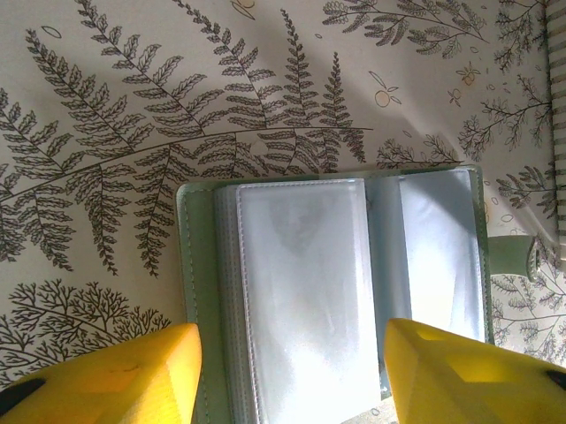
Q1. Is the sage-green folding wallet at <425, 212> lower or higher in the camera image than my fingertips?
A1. higher

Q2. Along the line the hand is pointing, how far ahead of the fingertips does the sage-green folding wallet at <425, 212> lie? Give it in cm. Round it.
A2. 7

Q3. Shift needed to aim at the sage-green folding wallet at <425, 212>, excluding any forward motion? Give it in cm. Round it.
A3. 6 to the right, 0 up

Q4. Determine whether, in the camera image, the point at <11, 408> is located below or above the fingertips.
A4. below

